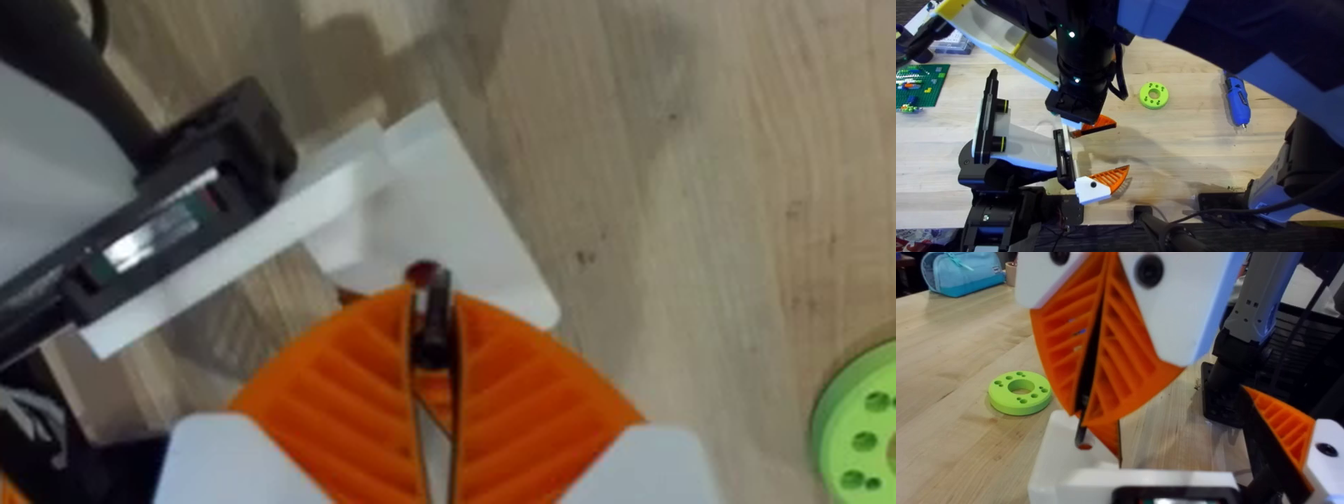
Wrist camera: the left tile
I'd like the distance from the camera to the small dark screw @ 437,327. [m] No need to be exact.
0.17
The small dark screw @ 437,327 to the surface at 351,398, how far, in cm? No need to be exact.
3
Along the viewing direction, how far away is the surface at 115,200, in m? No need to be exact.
0.19
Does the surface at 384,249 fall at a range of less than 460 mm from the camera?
Yes
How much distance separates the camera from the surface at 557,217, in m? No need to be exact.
0.39
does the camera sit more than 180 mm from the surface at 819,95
Yes
